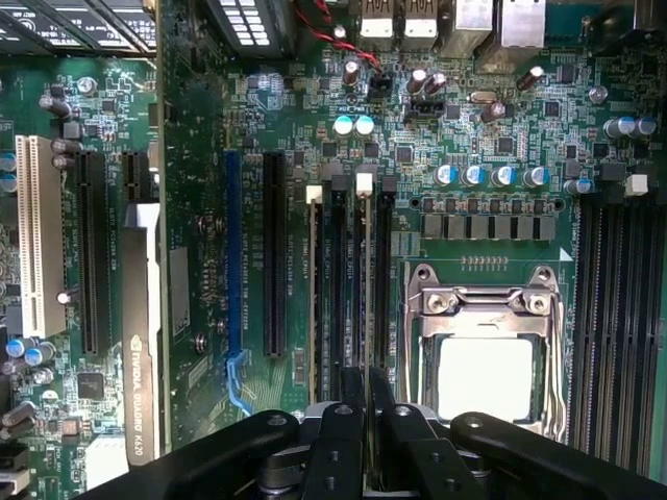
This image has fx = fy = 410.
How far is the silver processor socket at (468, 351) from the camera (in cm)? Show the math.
Actual span ≈ 7.2 cm
Edge pixels: (405, 350), (562, 353)
Span in pixels = √((562 - 405)² + (353 - 350)²) = 157 px
Distance = focal length × actual span / span in pixels = 410 × 7.2 / 157 = 18.8 cm
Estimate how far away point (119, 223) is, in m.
0.184
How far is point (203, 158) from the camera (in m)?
0.144
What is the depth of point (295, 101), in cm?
18.2
